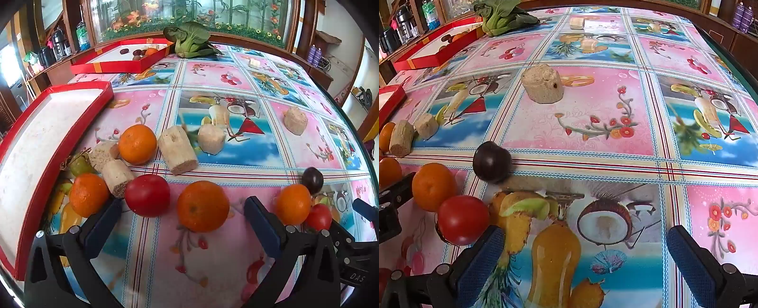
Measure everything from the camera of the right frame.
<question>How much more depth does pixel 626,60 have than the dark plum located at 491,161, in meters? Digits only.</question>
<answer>0.111</answer>
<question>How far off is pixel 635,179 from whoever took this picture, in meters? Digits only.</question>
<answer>0.128</answer>
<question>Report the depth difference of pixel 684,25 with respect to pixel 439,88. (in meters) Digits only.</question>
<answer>0.112</answer>
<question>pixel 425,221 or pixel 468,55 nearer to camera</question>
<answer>pixel 425,221</answer>
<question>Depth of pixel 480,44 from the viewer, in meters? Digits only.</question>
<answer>0.339</answer>
